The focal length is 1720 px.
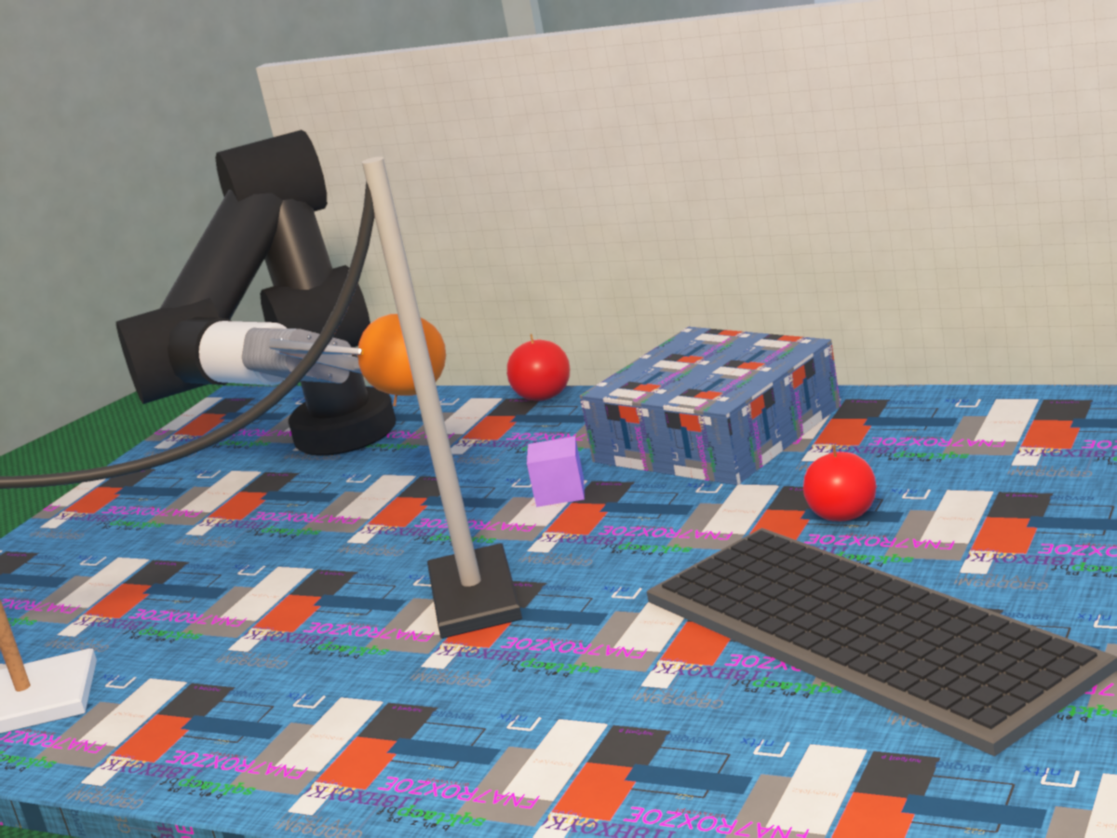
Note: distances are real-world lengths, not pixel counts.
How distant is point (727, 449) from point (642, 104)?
1.872ft

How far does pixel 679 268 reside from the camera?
2049mm

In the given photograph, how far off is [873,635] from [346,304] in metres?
0.48

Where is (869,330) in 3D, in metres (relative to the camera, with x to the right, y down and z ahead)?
(0.358, -0.102, 1.976)

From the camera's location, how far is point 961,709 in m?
1.15

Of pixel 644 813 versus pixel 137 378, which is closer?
pixel 644 813

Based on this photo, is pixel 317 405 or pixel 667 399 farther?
pixel 317 405

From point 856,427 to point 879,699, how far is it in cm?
48.9

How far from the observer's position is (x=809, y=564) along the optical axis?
137.7 centimetres

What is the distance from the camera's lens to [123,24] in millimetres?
4348

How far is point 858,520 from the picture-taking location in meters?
1.47

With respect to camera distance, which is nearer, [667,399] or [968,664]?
[968,664]

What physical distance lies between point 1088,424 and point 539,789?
2.184 ft

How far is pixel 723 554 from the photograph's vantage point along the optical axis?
1.42 metres

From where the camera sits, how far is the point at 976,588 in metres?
1.33

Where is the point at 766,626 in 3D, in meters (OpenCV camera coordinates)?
(0.157, 0.157, 1.301)

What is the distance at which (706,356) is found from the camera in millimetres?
1694
